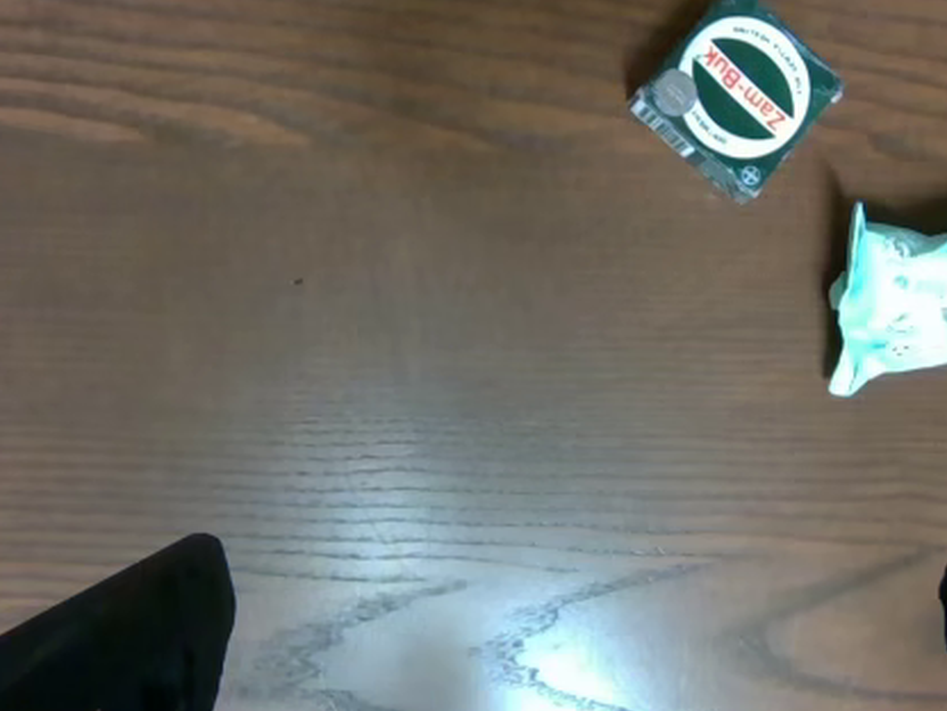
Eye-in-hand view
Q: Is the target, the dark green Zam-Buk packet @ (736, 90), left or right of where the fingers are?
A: Relative to my fingers, the dark green Zam-Buk packet @ (736, 90) is on my right.
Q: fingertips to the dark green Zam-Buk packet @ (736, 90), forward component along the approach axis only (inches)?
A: In the gripper's forward direction, the gap from the tips to the dark green Zam-Buk packet @ (736, 90) measures 9 inches.
